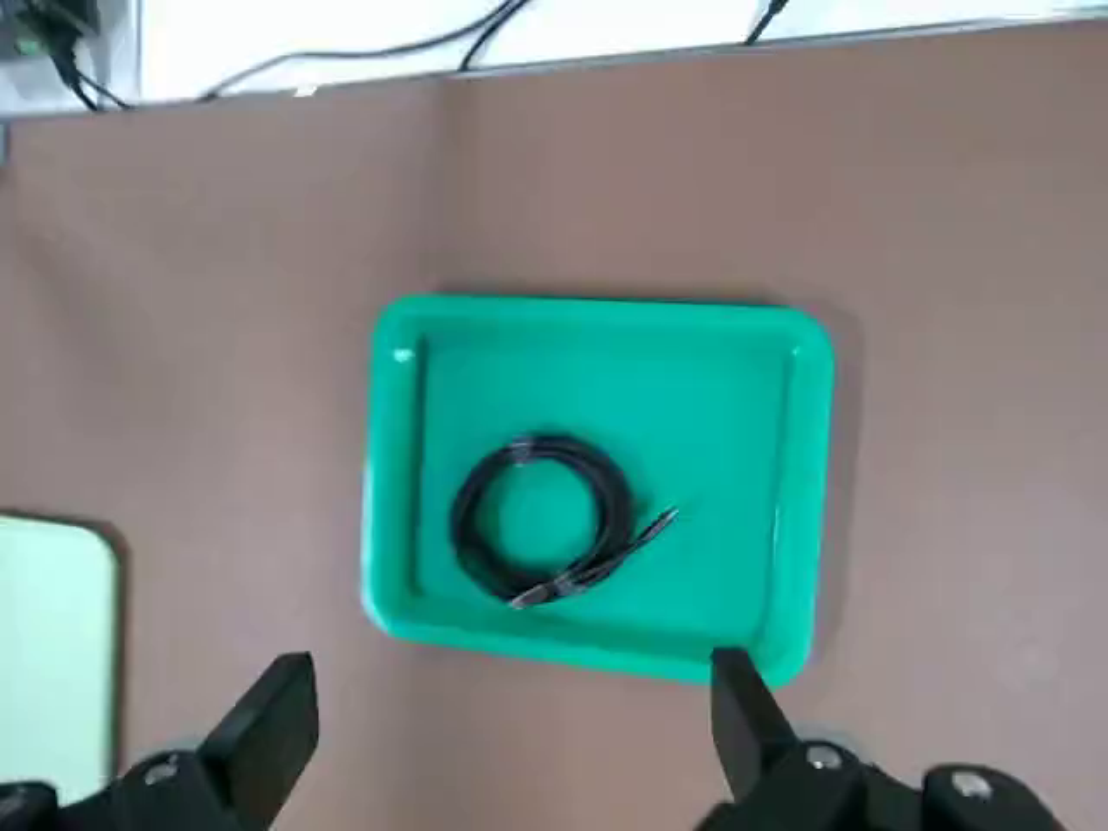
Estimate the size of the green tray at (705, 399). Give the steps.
Real span ≈ 33.6 cm
Edge pixels: (365, 472), (823, 499)
Span in pixels = sqrt((823 - 365)^2 + (499 - 472)^2) = 459 px
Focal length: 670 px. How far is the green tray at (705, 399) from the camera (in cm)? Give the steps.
Distance from the camera = focal length * real span / span in pixels = 670 * 33.6 / 459 = 49.0 cm
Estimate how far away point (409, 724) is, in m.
0.552
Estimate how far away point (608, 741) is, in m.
0.516
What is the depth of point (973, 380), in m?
0.448
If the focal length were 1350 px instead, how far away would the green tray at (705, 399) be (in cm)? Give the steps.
Distance from the camera = focal length * real span / span in pixels = 1350 * 33.6 / 459 = 98.8 cm
